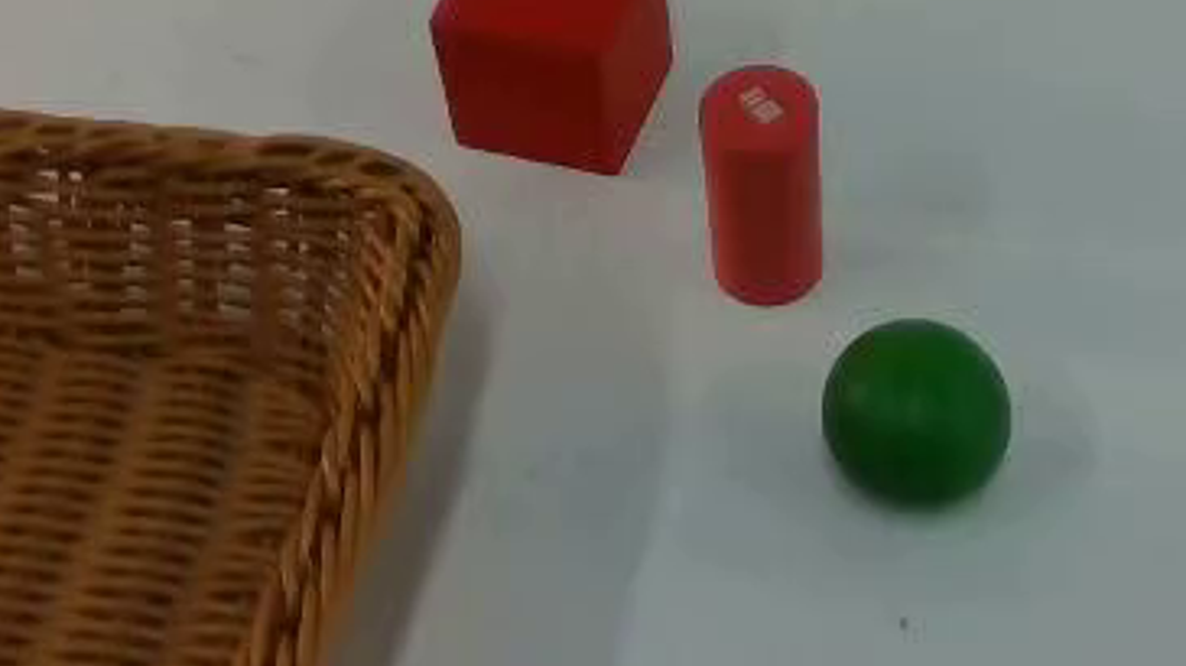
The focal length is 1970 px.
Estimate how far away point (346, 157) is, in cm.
46.6
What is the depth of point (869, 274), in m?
0.514
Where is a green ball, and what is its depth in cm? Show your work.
Pixel: (911, 401)
Edges: (823, 412), (1008, 412)
Span in the image = 1008 − 823 = 185 px
Actual span ≈ 4.2 cm
Depth = focal length × actual span / span in the image = 1970 × 4.2 / 185 = 44.7 cm
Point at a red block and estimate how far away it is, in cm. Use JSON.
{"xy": [550, 27], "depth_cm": 51.1}
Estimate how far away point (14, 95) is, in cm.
57.0
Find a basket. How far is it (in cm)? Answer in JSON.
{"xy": [79, 378], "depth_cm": 48.7}
